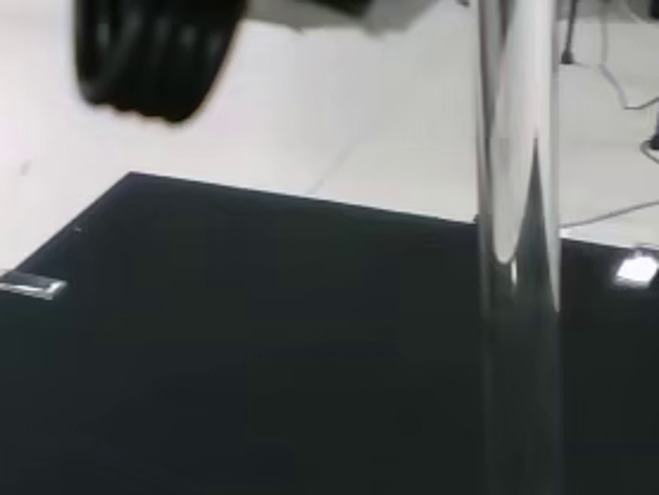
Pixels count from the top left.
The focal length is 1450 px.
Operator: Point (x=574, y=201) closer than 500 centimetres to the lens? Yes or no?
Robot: Yes.
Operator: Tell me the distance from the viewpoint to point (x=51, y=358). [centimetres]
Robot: 77.5 centimetres from the camera.
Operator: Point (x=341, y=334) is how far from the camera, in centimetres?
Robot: Approximately 78.2 centimetres.
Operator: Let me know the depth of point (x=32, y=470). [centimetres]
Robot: The camera is 69.2 centimetres from point (x=32, y=470).
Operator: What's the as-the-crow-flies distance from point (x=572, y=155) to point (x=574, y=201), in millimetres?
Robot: I'd say 164 millimetres.
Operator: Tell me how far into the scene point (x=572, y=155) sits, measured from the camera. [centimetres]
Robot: Maybe 261.0 centimetres.
